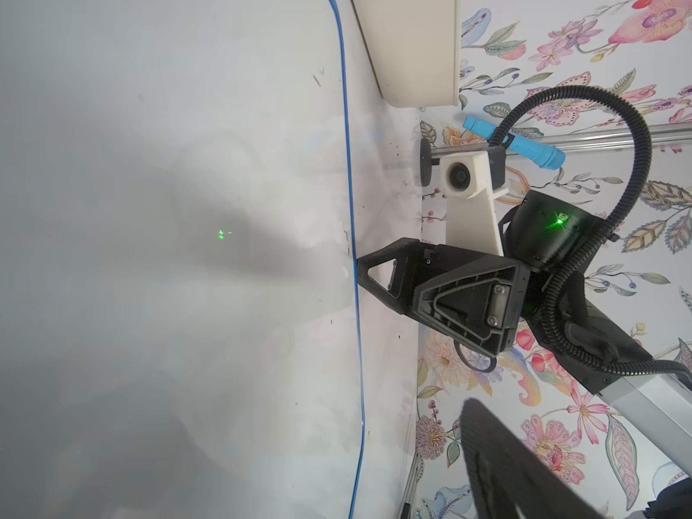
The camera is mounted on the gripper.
Q1. What distance separates the cream-white storage box at (410, 54) from the spot at (164, 136), in centimetres? Round it. Tell me briefly.
A1. Just about 25 centimeters.

Q2. Camera-to-spot at (489, 32) range, in centimetres? Round it. Tell me briefly.
A2. I'd estimate 49 centimeters.

Q3. Determine whether the cream-white storage box at (410, 54) or the spot at (164, 136) is closer to the camera. Tell me briefly.
A3. Looks like the spot at (164, 136).

Q4. How far away does the spot at (569, 235) sit from the point where this was shot, in centimetres? Round it. Tell me briefly.
A4. It's 24 centimeters away.

Q5. Give the depth of the spot at (166, 143) relative to the camera. [centimetres] Round it. Tell me briefly.
A5. The spot at (166, 143) sits about 7 centimeters away.

Q6. What depth would a depth sensor at the camera report for the spot at (560, 179), in centimetres? Round it. Tell me briefly.
A6. 74 centimeters.

Q7. What is the true 3D distance from the spot at (560, 179) to the spot at (569, 235), in centimetres? Round it. Tell me briefly.
A7. That's roughly 64 centimeters.

Q8. Find the distance between the spot at (307, 469) and the camera. [centimetres] Round it. Tell me briefly.
A8. About 16 centimeters from the camera.

